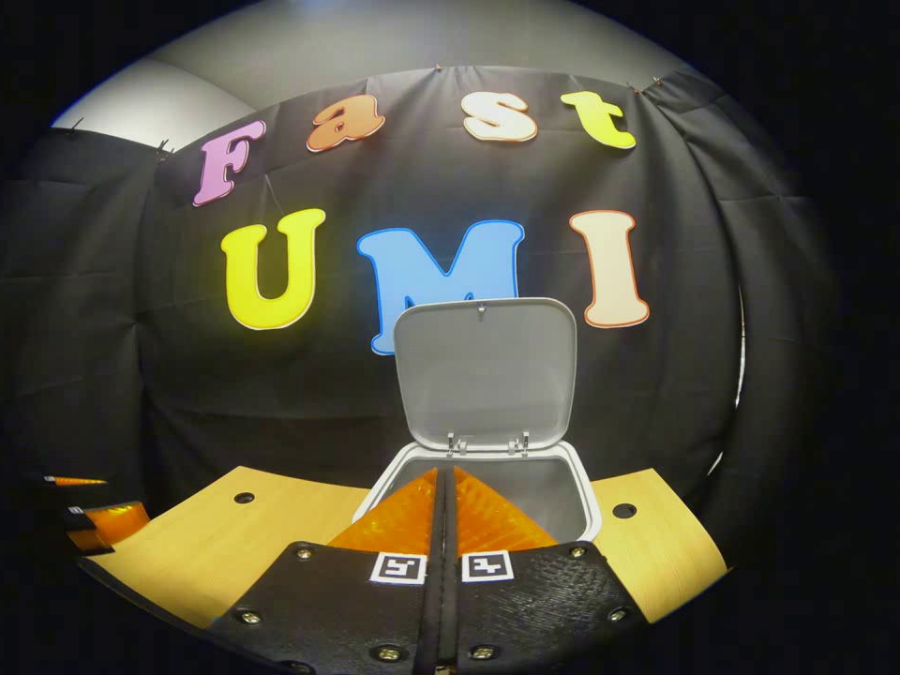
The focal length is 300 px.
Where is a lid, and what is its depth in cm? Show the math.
Pixel: (485, 350)
Opposite edges: (398, 379), (575, 371)
Size in the image = sqrt((575 - 398)^2 + (379 - 371)^2) = 177 px
True size: about 20.4 cm
Distance = focal length * true size / size in the image = 300 * 20.4 / 177 = 34.6 cm
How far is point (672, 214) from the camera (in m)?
0.535
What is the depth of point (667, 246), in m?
0.555
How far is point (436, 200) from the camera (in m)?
0.567
